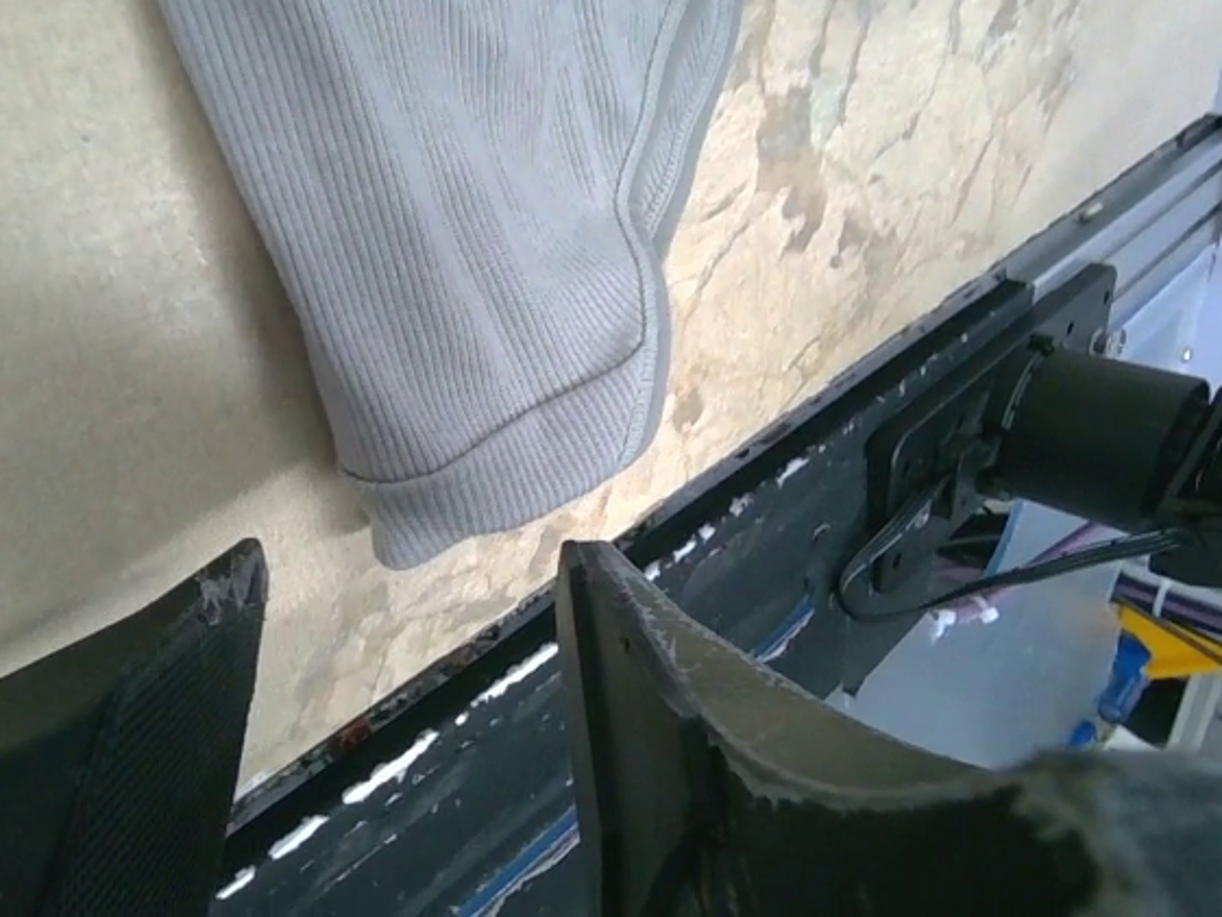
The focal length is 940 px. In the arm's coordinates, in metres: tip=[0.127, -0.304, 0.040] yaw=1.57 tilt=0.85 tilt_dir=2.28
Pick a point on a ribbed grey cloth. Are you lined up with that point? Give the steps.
Ribbed grey cloth: at (456, 29)
Going straight down, the gripper lands at: (305, 488)
Gap right in the image ≈ 0.031 m
Gap up in the image ≈ 0.081 m
Image right, in the arm's axes = (cos(yaw), sin(yaw)) = (cos(1.57), sin(1.57)) = (0.001, 1.000)
Image up, in the arm's axes = (-sin(yaw), cos(yaw)) = (-1.000, 0.001)
Move = gap right · image right + gap up · image up = 0.031 · (0.001, 1.000) + 0.081 · (-1.000, 0.001) = (-0.081, 0.031) m
Target = tip + move = (0.127, -0.304) + (-0.081, 0.031) = (0.046, -0.273) m
Length of the move = √((-0.081)² + 0.031²) = 0.087 m
Lined up (within 0.02 m)? 0.087 ≥ 0.02, so no
